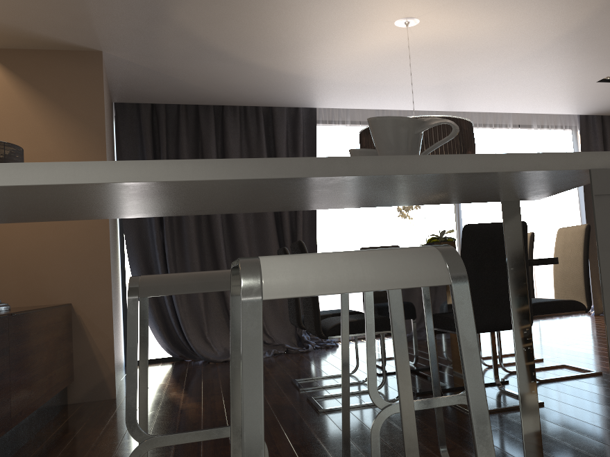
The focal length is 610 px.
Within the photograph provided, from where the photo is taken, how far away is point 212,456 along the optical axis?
2761 mm

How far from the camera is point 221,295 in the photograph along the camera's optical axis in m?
6.22

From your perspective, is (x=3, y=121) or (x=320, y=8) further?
(x=3, y=121)

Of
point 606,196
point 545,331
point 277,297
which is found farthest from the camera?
point 545,331

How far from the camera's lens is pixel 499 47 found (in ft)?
15.8

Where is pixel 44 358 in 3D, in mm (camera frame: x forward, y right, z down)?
(3665, -1468, 735)

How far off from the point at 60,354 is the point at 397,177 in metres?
3.40

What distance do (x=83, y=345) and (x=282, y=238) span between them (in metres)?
2.63

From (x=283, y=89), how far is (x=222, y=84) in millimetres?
576

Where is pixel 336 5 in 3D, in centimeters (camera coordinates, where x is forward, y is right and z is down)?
(398, 21, -146)

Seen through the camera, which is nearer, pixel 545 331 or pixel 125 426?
pixel 125 426

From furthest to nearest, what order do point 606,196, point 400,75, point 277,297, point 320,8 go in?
point 400,75
point 320,8
point 606,196
point 277,297

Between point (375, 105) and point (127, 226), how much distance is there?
9.14ft

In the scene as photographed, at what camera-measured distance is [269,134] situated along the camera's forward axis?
6.63 metres

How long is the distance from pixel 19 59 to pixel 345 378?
359 centimetres

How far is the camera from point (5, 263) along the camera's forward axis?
14.5ft

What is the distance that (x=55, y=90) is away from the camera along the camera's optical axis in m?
4.57

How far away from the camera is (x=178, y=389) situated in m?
4.60

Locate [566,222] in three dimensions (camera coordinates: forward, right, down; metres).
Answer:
(7.68, 3.42, -0.07)

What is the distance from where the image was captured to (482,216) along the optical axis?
7.29m

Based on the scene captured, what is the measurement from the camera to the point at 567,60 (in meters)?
5.21

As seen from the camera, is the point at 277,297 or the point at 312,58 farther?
the point at 312,58

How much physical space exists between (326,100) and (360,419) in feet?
12.4
